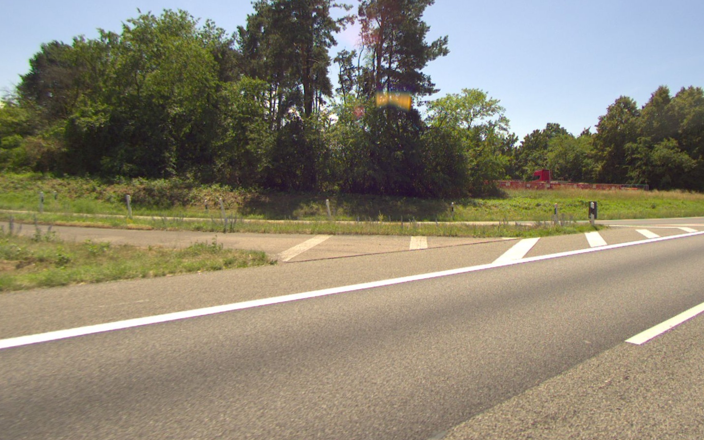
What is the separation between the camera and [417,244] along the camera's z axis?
42.3 ft

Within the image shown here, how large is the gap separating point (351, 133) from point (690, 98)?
2692 inches

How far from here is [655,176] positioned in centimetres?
7506

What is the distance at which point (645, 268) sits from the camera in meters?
9.43

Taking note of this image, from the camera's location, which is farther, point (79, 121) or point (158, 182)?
point (79, 121)

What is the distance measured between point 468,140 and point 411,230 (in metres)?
23.6

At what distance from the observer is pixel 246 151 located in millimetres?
34930

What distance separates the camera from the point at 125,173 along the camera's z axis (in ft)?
118

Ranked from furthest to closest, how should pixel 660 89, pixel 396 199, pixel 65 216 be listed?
pixel 660 89
pixel 396 199
pixel 65 216

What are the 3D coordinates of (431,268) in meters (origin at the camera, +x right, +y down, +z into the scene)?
(1.50, 0.88, 9.20)

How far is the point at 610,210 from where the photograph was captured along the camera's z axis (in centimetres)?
3640

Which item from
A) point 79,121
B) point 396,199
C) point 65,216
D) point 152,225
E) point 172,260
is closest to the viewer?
point 172,260

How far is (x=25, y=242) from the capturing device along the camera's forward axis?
433 inches

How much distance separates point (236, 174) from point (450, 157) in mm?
16741

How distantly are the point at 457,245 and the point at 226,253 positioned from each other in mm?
6309

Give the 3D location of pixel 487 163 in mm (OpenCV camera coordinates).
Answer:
(12734, -5039, 45246)

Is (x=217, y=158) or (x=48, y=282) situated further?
(x=217, y=158)

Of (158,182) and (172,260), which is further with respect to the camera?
(158,182)

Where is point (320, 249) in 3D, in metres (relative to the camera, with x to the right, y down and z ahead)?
(-0.75, 0.67, 11.56)

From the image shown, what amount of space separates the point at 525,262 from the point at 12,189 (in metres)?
37.0

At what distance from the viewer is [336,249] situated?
38.1 feet

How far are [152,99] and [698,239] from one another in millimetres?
37913

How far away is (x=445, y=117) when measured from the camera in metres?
36.0
